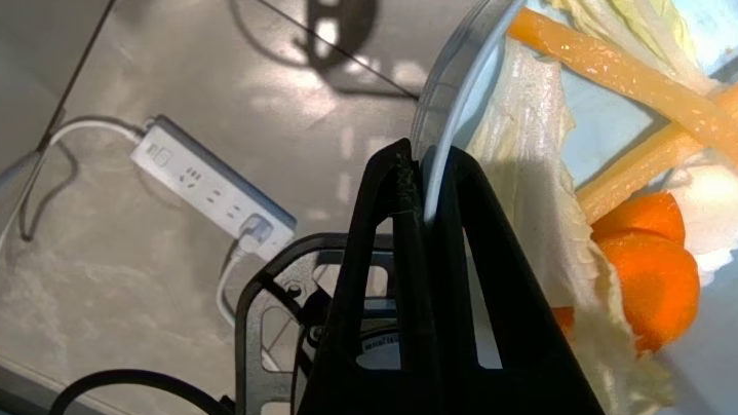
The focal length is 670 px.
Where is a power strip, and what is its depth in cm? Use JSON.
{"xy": [169, 154], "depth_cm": 77.5}
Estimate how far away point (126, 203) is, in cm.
82.9
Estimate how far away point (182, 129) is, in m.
0.795
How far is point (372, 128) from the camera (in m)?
0.799
